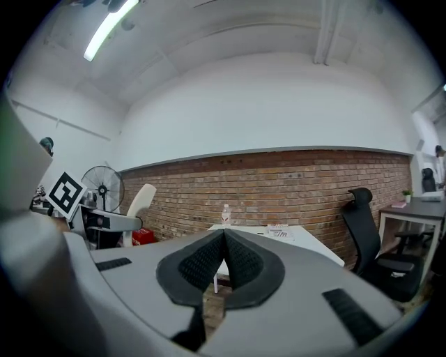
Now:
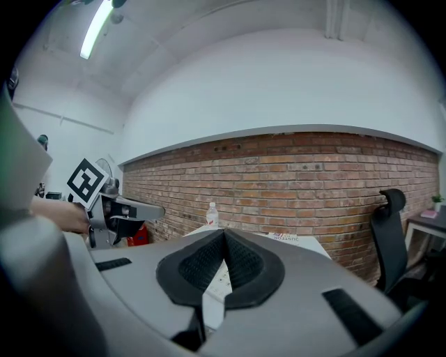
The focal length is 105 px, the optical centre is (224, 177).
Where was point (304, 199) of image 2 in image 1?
[291, 198]
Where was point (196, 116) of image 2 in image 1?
[206, 134]
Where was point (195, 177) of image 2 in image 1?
[204, 185]
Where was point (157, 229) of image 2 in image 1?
[164, 234]
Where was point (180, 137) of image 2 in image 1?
[192, 151]
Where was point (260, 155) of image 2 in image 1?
[257, 168]
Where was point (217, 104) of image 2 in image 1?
[224, 126]
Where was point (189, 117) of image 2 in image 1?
[199, 134]
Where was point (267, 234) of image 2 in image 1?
[265, 226]
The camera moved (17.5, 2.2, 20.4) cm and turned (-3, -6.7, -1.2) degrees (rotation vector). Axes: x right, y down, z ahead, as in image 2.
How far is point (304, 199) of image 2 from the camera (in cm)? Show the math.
In image 1: (291, 198)
Lens distortion: too large to triangulate
Depth by eye ≈ 56.6 cm
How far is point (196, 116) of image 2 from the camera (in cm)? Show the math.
In image 1: (206, 134)
Lens distortion: too large to triangulate
Depth by eye ≈ 78.7 cm
